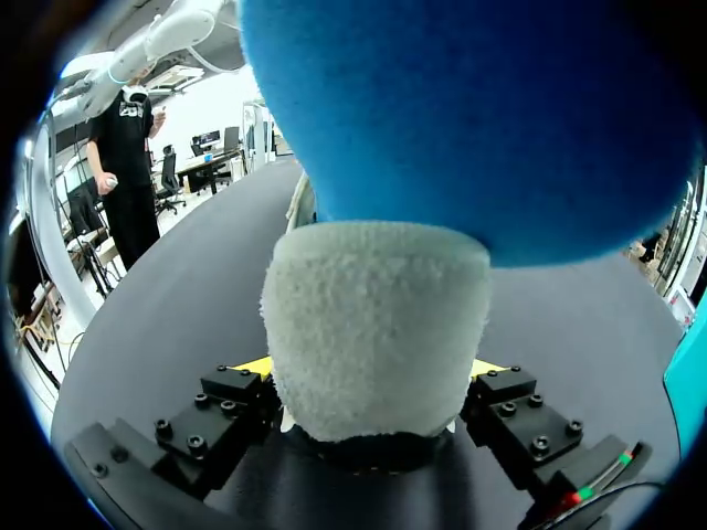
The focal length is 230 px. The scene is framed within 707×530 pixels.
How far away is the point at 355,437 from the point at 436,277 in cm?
5.2

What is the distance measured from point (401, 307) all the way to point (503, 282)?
0.687 feet

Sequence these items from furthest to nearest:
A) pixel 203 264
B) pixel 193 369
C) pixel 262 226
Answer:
pixel 262 226, pixel 203 264, pixel 193 369

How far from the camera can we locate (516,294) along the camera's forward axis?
19.7cm

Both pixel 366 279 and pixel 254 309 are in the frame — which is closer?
pixel 366 279

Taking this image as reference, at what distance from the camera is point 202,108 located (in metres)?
2.949

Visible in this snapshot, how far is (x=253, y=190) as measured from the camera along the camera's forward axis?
1.532 feet

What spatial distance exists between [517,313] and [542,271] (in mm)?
106

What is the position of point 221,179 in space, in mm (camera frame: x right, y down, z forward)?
(-2747, -1711, 3409)

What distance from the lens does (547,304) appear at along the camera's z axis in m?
0.184

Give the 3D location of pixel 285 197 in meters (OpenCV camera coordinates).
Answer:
(-0.162, -0.143, 0.408)

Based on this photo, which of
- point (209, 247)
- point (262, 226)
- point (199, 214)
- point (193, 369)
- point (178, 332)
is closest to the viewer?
point (193, 369)

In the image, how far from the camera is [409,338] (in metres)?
0.050

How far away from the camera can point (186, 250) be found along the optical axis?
250mm

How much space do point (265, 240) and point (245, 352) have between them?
16.7 centimetres

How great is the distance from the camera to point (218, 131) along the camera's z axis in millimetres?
3457

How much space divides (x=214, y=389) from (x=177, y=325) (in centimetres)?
14.6

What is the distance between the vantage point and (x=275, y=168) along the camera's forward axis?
68.2 cm

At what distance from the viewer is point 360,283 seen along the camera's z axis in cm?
5.1

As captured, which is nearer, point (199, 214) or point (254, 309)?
point (254, 309)

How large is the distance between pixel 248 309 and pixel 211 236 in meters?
0.186

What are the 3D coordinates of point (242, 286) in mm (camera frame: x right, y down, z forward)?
(-121, 14, 196)

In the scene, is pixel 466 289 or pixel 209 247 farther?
pixel 209 247
